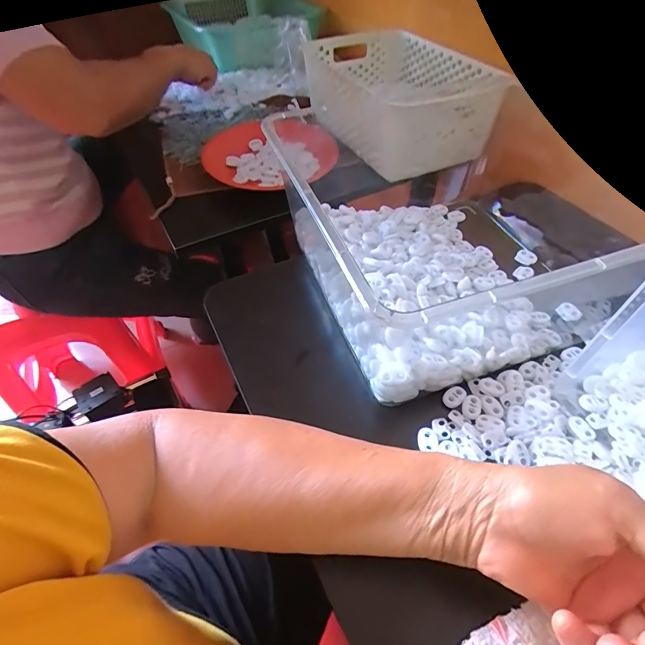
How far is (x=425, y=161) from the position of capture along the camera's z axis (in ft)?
1.973

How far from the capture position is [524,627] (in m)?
0.229

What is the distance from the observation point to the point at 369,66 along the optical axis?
757 millimetres

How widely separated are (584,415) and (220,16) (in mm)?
1323

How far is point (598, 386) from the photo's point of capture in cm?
32.7

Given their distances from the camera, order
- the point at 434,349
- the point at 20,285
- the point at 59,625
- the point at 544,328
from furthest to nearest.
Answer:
the point at 20,285 → the point at 544,328 → the point at 434,349 → the point at 59,625

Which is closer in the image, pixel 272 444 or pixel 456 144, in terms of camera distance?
pixel 272 444

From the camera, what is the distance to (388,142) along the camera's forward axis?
21.99 inches

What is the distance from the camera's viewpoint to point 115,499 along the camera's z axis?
0.247 m

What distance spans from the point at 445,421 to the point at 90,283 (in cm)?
71.0

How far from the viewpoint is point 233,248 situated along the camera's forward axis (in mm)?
578

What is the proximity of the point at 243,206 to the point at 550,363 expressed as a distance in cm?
47.3

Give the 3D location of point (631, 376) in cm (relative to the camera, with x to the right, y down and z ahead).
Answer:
(25.3, 4.5, 32.5)

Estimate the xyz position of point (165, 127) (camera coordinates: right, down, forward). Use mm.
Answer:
(-302, -373, 760)

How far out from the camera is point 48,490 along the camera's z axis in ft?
0.664

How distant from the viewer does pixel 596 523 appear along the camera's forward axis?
196 mm

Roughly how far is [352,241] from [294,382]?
0.560 ft

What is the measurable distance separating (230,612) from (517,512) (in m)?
0.343

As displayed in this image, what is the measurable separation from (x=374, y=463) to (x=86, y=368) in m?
1.384

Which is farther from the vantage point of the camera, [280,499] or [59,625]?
[280,499]

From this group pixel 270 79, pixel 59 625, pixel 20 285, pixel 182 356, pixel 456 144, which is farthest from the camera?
pixel 182 356

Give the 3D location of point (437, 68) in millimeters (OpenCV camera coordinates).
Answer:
(196, -434, 677)
